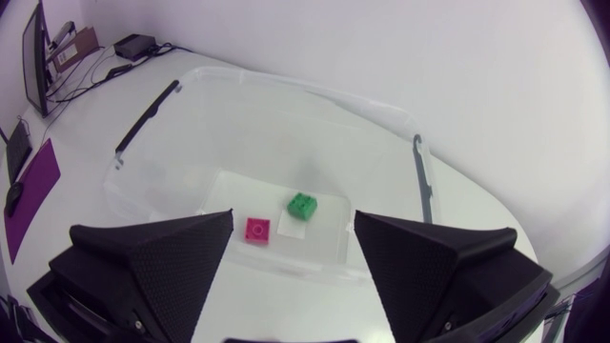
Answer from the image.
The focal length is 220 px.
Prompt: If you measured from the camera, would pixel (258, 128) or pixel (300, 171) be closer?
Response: Pixel (258, 128)

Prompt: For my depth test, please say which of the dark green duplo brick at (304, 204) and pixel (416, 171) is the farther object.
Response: The dark green duplo brick at (304, 204)

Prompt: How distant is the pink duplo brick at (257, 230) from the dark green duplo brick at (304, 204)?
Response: Around 7.8 cm

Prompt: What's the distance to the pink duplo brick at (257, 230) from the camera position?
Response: Around 28.3 cm

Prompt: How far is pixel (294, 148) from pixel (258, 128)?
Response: Around 5.5 cm

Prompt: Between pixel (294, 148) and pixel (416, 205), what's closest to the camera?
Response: Pixel (416, 205)

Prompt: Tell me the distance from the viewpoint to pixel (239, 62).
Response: Around 56.9 cm

